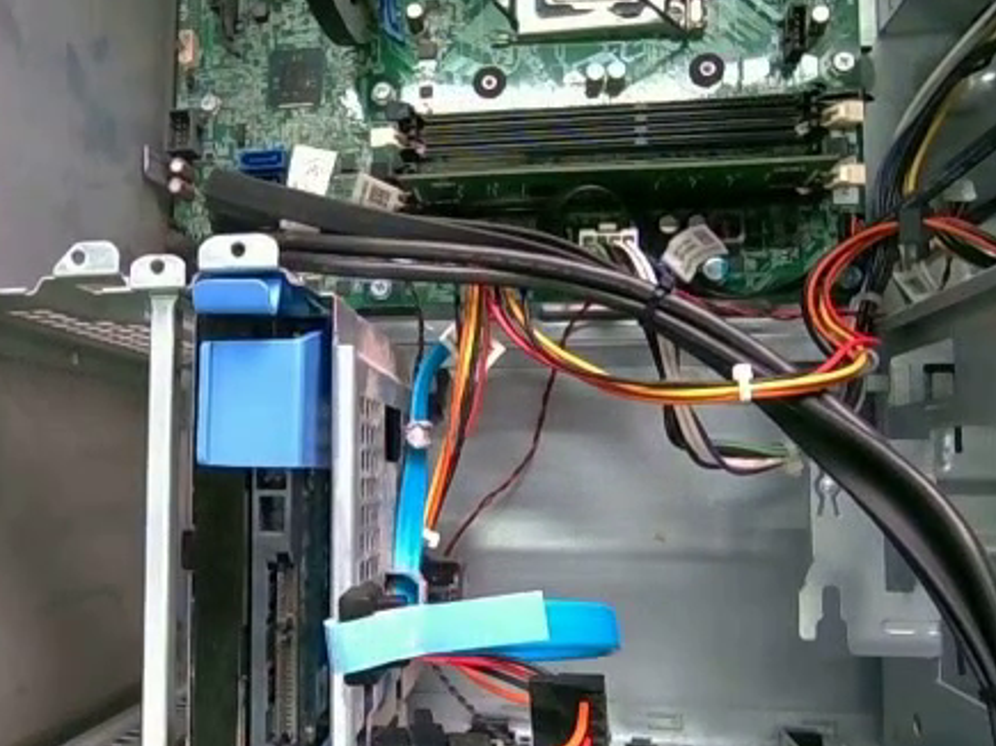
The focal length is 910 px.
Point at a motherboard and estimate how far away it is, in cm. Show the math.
Pixel: (573, 44)
Opposite edges: (177, 74), (862, 74)
Size in pixels = 862 − 177 = 685 px
True size ≈ 24.3 cm
Depth = focal length × true size / size in pixels = 910 × 24.3 / 685 = 32.3 cm
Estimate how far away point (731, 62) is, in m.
0.308
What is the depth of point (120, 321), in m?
0.232
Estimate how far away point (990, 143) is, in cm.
27.6
